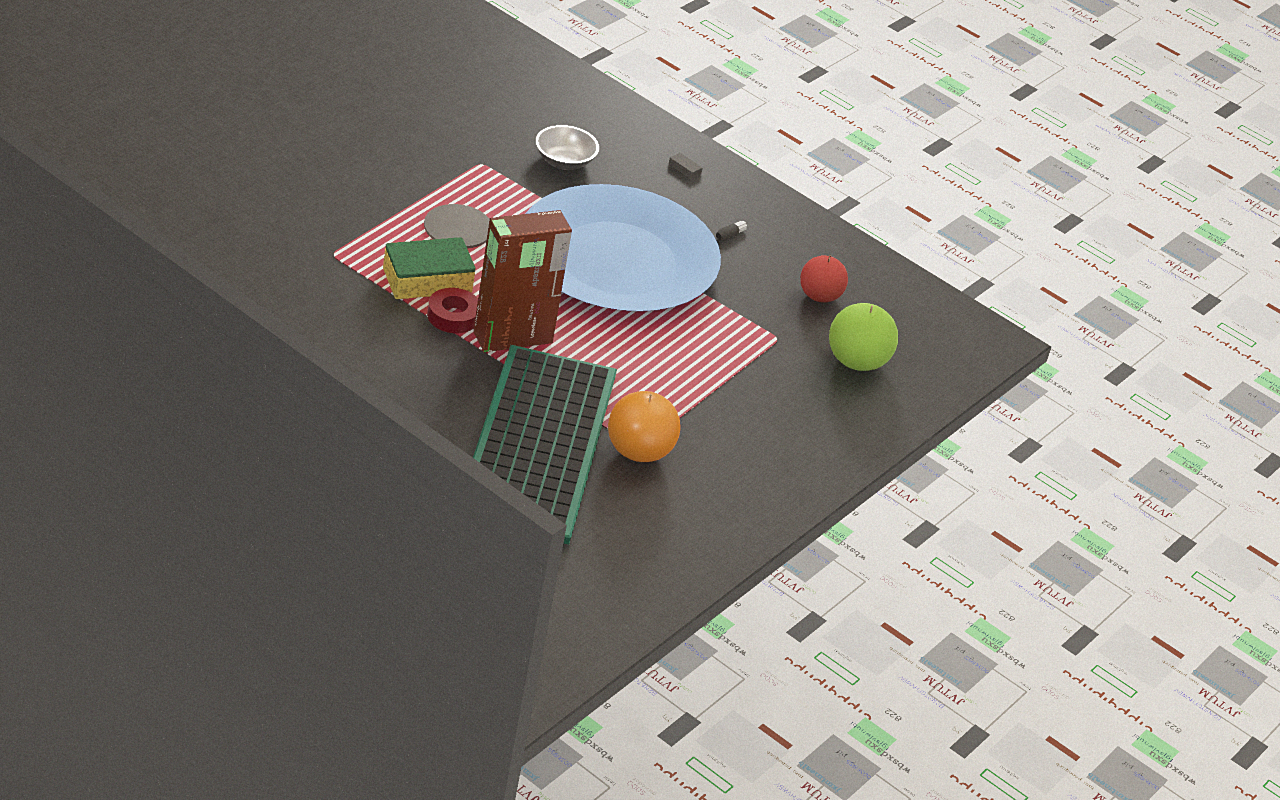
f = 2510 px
**Depth of the bowl at <566, 147> from the viewer in centimeters? Roughly is fine.**
332

**How far into the scene is the sponge at <428, 267>, counting from the camera in centimeters? Roughly is fine.**
303

**Now find how far the sponge at <428, 267> is from the bowl at <566, 147>. In centimeters, please. Roughly is fine.**
38

**How much distance separates the camera from the plug at <731, 230> in centimeters? Roughly is fine.**
323

**Report the depth value at the spot at pixel <609, 422>. In centimeters, please. Roughly is fine.**
286

